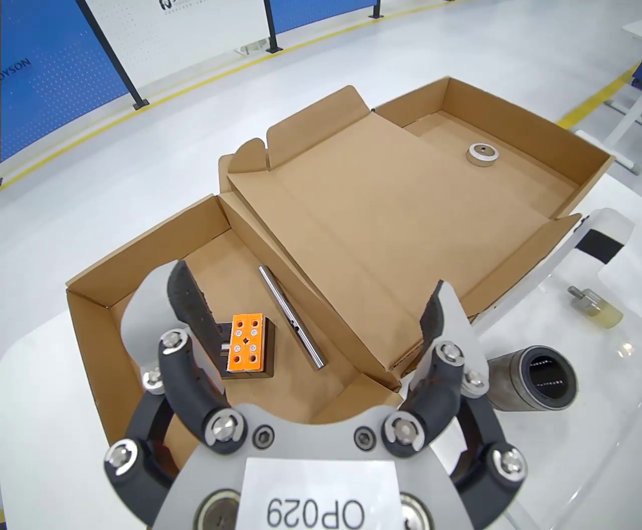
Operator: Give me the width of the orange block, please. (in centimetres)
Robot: 3.5 cm
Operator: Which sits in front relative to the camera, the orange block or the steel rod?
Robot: the orange block
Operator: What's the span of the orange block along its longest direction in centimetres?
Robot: 5.7 cm
